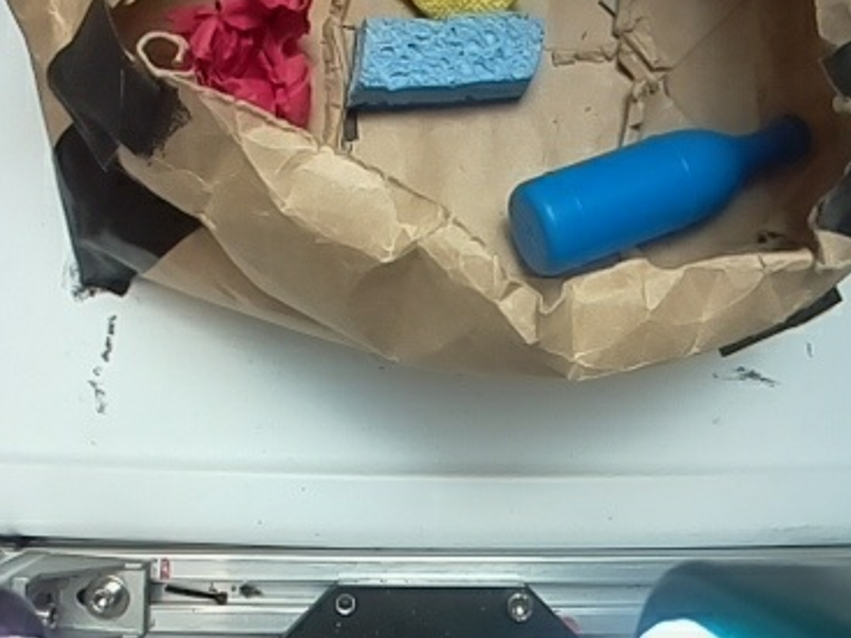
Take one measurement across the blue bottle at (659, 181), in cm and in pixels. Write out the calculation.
Real size ~ 3.4 cm
Endpoints: (644, 139), (676, 228)
Size in pixels = sqrt((676 - 644)**2 + (228 - 139)**2) = 95 px
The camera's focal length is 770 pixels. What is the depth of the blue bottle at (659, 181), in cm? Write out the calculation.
Depth = focal length * real size / size in pixels = 770 * 3.4 / 95 = 27.6 cm
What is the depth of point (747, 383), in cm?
27.6
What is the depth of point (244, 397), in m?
0.28
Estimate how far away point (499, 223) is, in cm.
29.4
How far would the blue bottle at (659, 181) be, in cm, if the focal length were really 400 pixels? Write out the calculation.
Depth = focal length * real size / size in pixels = 400 * 3.4 / 95 = 14.3 cm
